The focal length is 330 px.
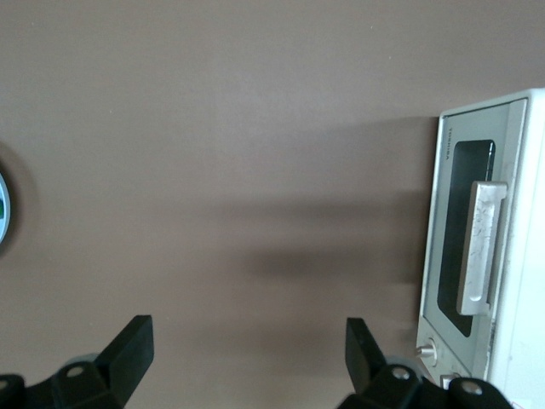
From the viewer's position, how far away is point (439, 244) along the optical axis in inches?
17.80

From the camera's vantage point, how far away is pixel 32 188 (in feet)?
1.68

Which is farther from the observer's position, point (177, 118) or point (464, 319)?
point (177, 118)

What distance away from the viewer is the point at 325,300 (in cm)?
52.9

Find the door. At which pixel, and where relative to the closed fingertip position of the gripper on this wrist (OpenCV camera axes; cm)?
(450, 230), offset (23.2, -2.1, 26.1)

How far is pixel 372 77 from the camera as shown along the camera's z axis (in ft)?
1.55

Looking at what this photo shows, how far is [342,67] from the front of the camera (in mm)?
471

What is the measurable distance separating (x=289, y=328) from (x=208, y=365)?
15.6cm

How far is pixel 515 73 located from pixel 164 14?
0.51 m

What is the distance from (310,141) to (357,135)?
0.229 ft

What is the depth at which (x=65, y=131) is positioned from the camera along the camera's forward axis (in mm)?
495

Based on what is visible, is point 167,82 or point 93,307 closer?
point 167,82

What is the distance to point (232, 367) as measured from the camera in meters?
0.55

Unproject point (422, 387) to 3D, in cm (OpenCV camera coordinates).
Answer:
(4.2, 5.2, 9.3)

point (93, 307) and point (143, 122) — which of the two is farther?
point (93, 307)

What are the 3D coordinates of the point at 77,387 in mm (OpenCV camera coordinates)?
(-56, 51, 91)

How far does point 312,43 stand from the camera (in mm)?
467

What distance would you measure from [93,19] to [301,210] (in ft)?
1.35
